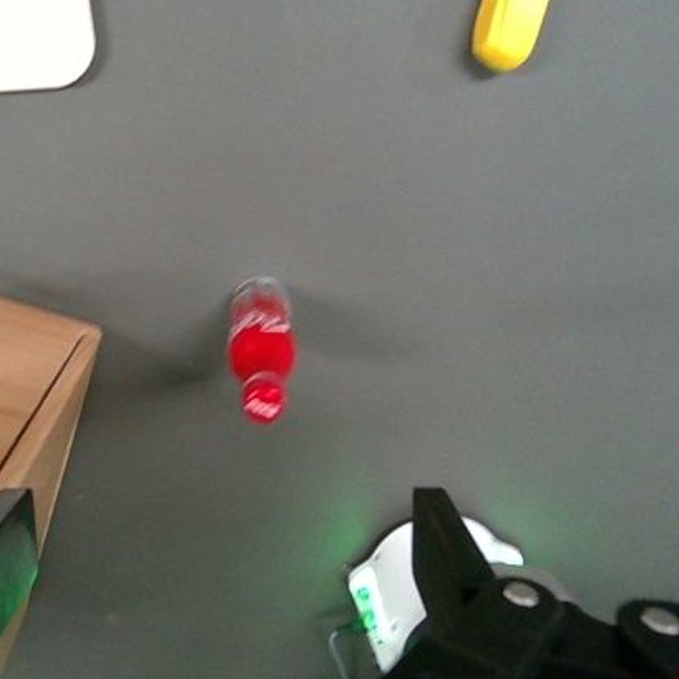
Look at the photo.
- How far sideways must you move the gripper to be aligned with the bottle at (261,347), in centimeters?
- Approximately 1.1 centimeters to the right.
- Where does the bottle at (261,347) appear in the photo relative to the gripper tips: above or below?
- In the photo, the bottle at (261,347) is above the gripper tips.
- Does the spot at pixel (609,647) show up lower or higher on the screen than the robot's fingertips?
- The spot at pixel (609,647) is lower in the image.
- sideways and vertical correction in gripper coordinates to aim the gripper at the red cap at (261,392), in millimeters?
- Move 11 millimeters to the right and 54 millimeters down.
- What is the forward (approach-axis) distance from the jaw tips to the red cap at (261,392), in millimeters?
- About 262 millimeters along the axis.
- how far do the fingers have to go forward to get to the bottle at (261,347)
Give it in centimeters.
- Around 31.1 centimeters to go.
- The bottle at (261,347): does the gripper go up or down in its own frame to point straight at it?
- In the gripper frame, pointing straight at the bottle at (261,347) requires the gripper to move down.
